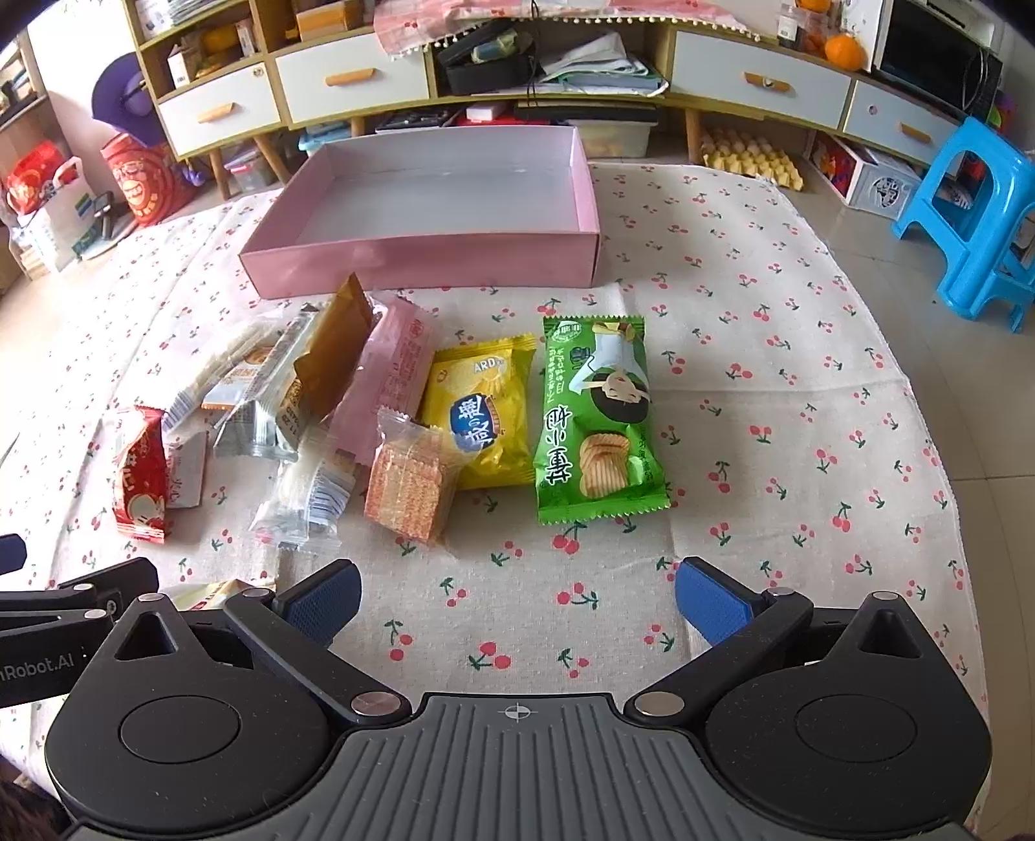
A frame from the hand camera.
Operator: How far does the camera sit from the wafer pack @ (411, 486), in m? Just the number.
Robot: 0.205
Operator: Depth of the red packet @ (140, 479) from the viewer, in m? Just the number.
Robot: 0.210
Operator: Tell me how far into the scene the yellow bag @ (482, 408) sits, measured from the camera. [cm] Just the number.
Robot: 23.5
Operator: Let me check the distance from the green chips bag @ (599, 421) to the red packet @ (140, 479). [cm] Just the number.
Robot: 24.9
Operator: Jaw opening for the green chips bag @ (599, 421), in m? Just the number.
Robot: 0.049
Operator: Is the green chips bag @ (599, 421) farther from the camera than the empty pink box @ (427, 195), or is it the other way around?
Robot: empty pink box
